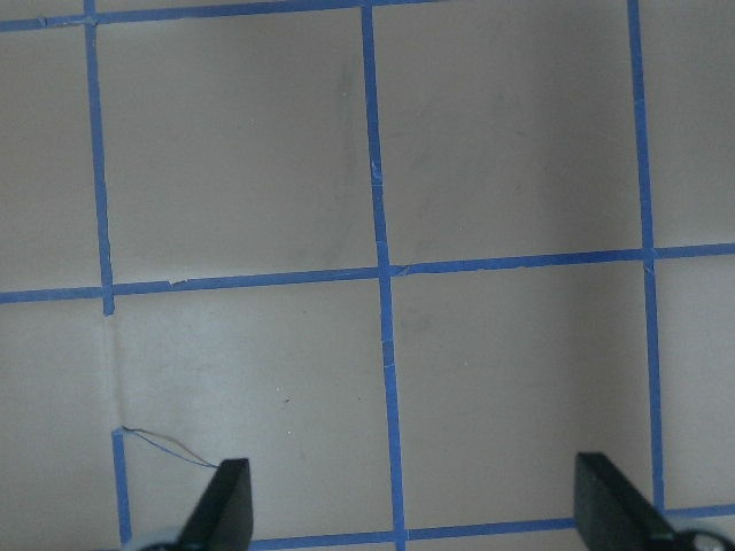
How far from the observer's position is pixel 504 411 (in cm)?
48.5

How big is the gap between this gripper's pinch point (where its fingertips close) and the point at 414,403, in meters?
0.330

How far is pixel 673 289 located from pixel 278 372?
0.366 meters

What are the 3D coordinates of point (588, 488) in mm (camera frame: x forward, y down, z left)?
(135, 54, -55)

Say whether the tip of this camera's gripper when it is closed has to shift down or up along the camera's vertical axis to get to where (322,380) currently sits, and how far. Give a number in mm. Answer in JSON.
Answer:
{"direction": "down", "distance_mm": 37}

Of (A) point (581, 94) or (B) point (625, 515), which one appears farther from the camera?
(A) point (581, 94)

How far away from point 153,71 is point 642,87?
43.7cm

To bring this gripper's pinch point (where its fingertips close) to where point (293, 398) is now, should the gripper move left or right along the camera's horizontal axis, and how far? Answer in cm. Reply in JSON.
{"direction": "left", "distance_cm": 8.1}

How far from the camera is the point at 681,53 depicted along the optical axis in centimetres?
47.9

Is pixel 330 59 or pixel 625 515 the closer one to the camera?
pixel 625 515

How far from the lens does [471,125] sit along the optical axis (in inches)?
18.82

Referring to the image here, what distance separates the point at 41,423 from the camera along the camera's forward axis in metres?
0.479

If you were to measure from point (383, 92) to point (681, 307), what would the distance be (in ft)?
1.092

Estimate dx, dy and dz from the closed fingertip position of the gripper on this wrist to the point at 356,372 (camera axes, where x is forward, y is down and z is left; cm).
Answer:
(32.2, 3.0, 2.4)

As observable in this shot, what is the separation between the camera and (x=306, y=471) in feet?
1.588

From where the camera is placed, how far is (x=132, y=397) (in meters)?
0.480

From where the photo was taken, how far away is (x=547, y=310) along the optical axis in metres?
0.483

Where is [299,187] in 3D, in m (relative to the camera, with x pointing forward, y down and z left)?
(0.477, -0.079, 0.063)

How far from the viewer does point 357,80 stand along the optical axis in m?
0.475

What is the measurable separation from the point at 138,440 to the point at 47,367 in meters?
0.104

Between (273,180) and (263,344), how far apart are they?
14.7 cm

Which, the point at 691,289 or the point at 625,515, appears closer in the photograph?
the point at 625,515

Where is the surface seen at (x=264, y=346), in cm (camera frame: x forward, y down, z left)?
(48.1, 6.3, 9.5)

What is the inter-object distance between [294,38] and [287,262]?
0.652ft

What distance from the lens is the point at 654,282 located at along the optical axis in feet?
1.587
